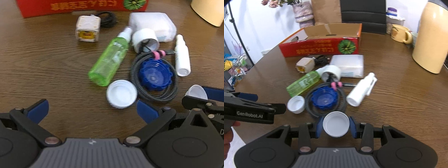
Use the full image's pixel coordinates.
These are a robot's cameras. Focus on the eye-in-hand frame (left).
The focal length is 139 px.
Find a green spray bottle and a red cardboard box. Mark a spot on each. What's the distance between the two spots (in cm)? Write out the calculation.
Green spray bottle: at (110, 60), depth ≈ 20.0 cm
Red cardboard box: at (82, 1), depth ≈ 29.6 cm
Gap across the image ≈ 15.0 cm
Depth gap = 29.6 − 20.0 = 9.6 cm
Straight-line distance = √(gap across the image² + depth gap²) = √(15.0² + 9.6²) = 17.8 cm
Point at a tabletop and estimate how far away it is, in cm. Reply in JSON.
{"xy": [19, 62], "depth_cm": 23.5}
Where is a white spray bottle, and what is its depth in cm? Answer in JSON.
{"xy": [182, 58], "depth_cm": 21.3}
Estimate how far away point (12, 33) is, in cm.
28.4
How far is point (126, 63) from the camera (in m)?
0.235
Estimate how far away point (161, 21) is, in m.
0.244
